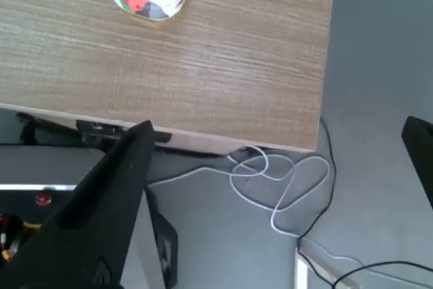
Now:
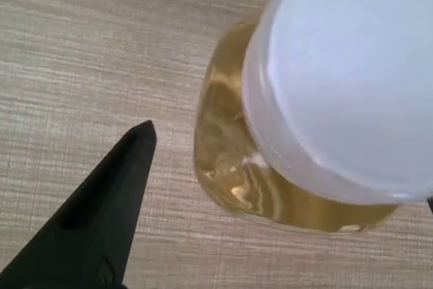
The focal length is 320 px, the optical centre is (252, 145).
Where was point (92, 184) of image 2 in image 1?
on the gripper
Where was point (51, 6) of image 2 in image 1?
out of view
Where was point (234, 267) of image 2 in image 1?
[131, 71]
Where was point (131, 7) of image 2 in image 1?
out of view
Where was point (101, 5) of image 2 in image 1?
out of view
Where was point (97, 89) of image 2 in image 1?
out of view
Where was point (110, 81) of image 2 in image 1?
out of view
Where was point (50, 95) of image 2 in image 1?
out of view
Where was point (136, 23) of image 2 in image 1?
out of view
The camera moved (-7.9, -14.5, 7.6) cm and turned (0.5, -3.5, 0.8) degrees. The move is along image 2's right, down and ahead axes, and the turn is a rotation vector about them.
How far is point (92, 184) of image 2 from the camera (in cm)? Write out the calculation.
In image 1: it moves with the camera, so can't triangulate
Depth by eye ≈ 8.6 cm
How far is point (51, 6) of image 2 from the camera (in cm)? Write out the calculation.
In image 1: out of view, so can't triangulate
Depth by eye ≈ 21.4 cm
